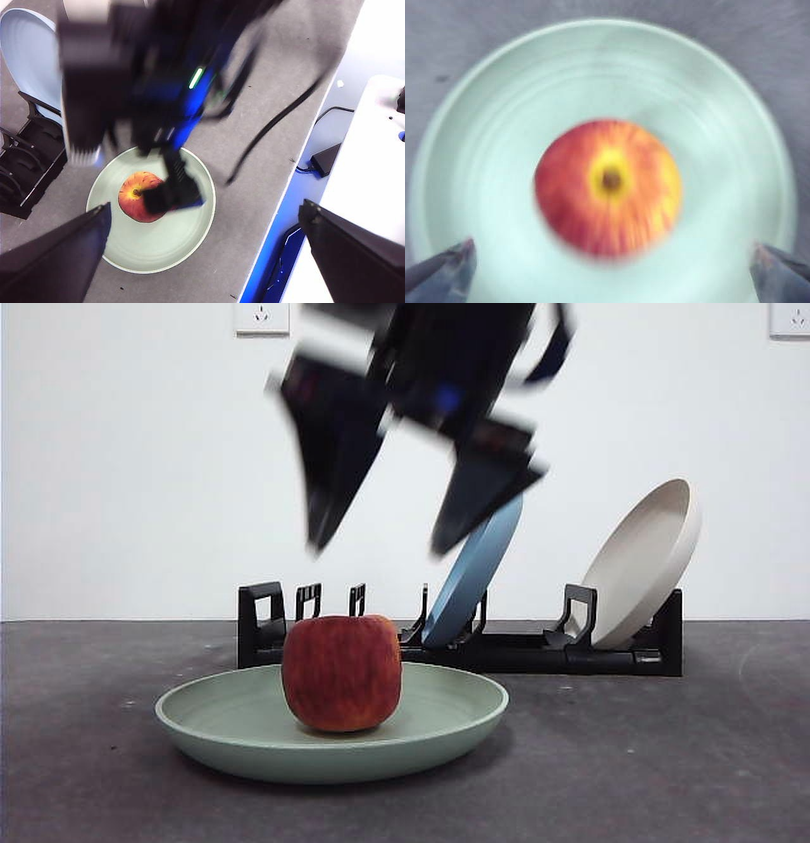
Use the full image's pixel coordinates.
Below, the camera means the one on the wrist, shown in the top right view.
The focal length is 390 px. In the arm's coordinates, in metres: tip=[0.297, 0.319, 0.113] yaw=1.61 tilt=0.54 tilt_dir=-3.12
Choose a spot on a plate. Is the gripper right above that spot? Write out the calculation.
Plate: pixel (503, 122)
Going straight down, the gripper lands at: (613, 248)
Gap right in the image ≈ -0.066 m
Gap up in the image ≈ 0.074 m
Image right, in the arm's axes = (cos(yaw), sin(yaw)) = (cos(1.61), sin(1.61)) = (-0.039, 0.999)
Image up, in the arm's axes = (-sin(yaw), cos(yaw)) = (-0.999, -0.039)
Move = gap right · image right + gap up · image up = -0.066 · (-0.039, 0.999) + 0.074 · (-0.999, -0.039) = (-0.071, -0.069) m
New position = tip + move = (0.297, 0.319) + (-0.071, -0.069) = (0.226, 0.250) m
Distance to move = √((-0.071)² + (-0.069)²) = 0.099 m
Lined up (within 0.02 m)? 0.099 ≥ 0.02, so no
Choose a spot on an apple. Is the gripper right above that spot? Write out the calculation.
Apple: pixel (608, 188)
Going straight down, the gripper lands at: (613, 248)
Gap right in the image ≈ -0.002 m
Gap up in the image ≈ 0.025 m
Image right, in the arm's axes = (cos(yaw), sin(yaw)) = (cos(1.61), sin(1.61)) = (-0.039, 0.999)
Image up, in the arm's axes = (-sin(yaw), cos(yaw)) = (-0.999, -0.039)
Move = gap right · image right + gap up · image up = -0.002 · (-0.039, 0.999) + 0.025 · (-0.999, -0.039) = (-0.025, -0.003) m
New position = tip + move = (0.297, 0.319) + (-0.025, -0.003) = (0.272, 0.316) m
Distance to move = √((-0.025)² + (-0.003)²) = 0.025 m
Lined up (within 0.02 m)? 0.025 ≥ 0.02, so no
